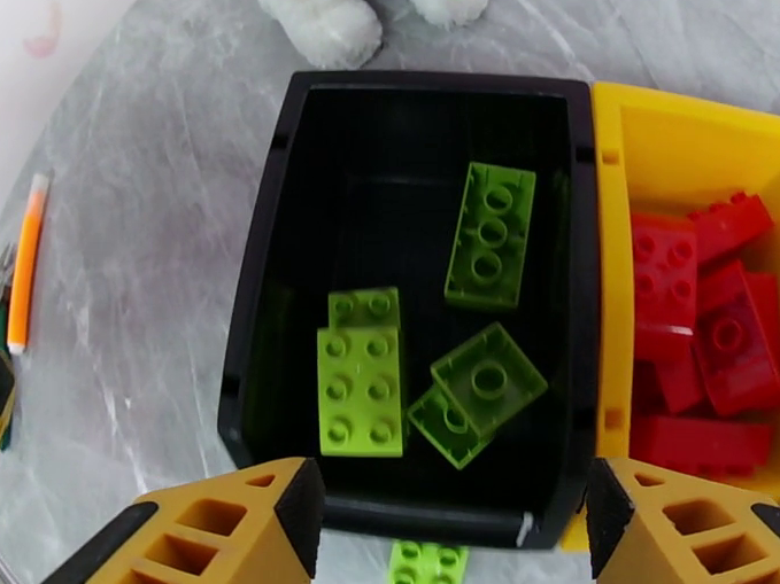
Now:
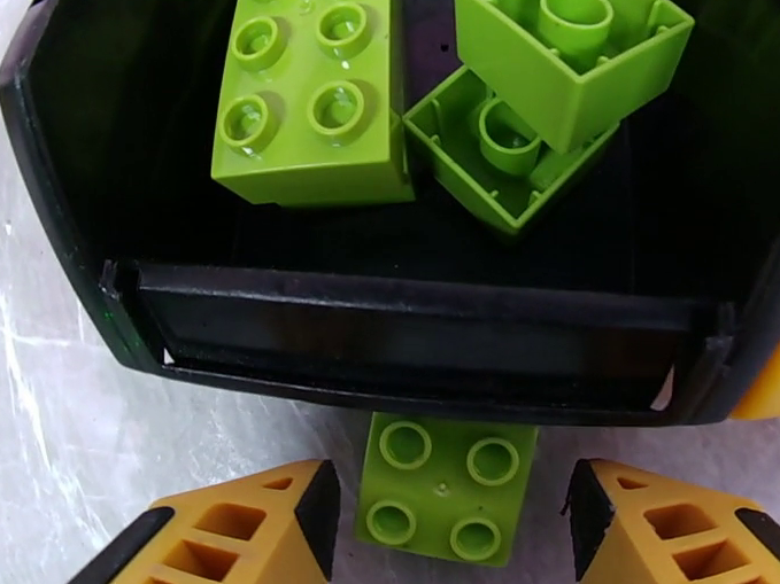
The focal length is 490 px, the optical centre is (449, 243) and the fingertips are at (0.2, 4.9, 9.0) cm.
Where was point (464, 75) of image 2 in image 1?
[438, 387]
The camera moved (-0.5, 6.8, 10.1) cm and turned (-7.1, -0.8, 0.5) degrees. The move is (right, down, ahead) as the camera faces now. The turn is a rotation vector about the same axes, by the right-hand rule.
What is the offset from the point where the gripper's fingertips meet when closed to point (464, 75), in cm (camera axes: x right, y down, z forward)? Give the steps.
In image 1: (438, 387)
Lens distortion: small
Corrected for the turn = (438, 387) rotated by (7.1, 0.8, -0.5) degrees = (446, 323)
Parallax in y = 323 - 75 = 248 px
Pixels from centre = 323 - 243 = 80 px
Depth = (focal length * move down - pixels from centre * move ahead) / parallax = (490 * 6.8 - 80 * 10.1) / 248 = (3332 - 808) / 248 = 2524 / 248 = 10.2 cm
Right of the camera: about 0.3 cm
Down from the camera: about -3.7 cm
Offset = (right, down, depth) - fingertips = (0.3, -3.7, 10.2) - (0.2, 4.9, 9.0) = (0.1, -8.6, 1.2) cm
Between the fingers? no
